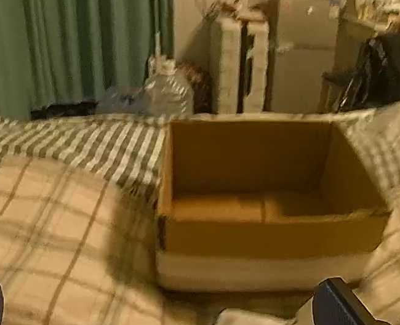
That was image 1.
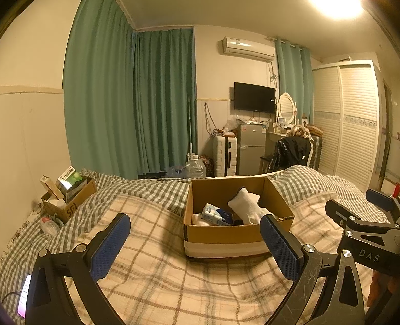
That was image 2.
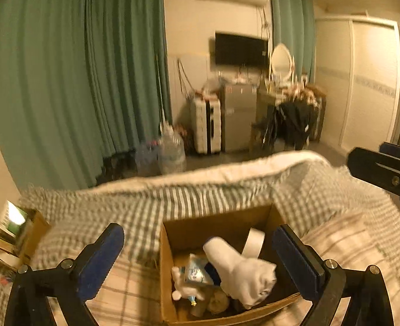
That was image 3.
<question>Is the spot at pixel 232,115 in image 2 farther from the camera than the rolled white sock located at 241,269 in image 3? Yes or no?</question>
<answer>yes</answer>
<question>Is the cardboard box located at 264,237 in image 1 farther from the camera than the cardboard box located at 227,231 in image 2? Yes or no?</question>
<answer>yes</answer>
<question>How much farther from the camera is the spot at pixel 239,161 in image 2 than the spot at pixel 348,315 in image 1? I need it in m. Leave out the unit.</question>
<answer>2.03</answer>
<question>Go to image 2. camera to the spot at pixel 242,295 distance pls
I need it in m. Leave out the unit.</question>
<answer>0.20</answer>
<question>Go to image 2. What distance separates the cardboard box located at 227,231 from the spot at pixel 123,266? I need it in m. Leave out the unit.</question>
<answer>0.19</answer>
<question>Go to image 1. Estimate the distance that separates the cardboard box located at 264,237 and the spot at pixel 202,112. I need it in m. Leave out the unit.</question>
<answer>2.02</answer>
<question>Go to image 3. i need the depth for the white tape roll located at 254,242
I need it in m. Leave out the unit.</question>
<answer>0.29</answer>
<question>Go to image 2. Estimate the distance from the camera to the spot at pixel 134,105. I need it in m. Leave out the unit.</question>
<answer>2.10</answer>
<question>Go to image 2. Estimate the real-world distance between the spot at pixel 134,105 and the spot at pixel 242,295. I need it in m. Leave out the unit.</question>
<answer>2.44</answer>
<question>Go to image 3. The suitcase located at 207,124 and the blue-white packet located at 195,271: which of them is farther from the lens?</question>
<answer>suitcase</answer>
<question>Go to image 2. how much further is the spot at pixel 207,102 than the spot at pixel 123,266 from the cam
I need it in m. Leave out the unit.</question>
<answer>2.07</answer>
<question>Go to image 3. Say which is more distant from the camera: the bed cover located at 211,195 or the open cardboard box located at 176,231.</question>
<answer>bed cover</answer>
